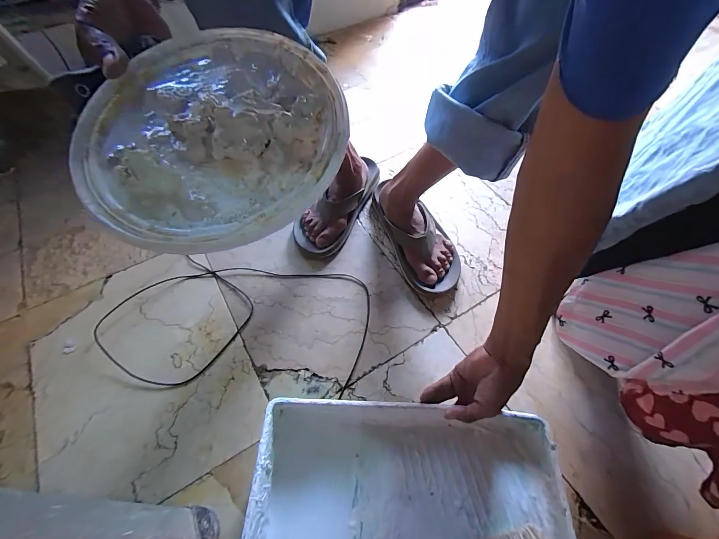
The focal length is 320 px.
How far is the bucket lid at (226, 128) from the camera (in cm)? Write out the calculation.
Endpoints: (69, 144), (348, 144)
Physical size ≈ 18.2 cm
Size in pixels = 348 - 69 = 279 px
Distance = focal length × physical size / size in pixels = 320 × 18.2 / 279 = 20.9 cm
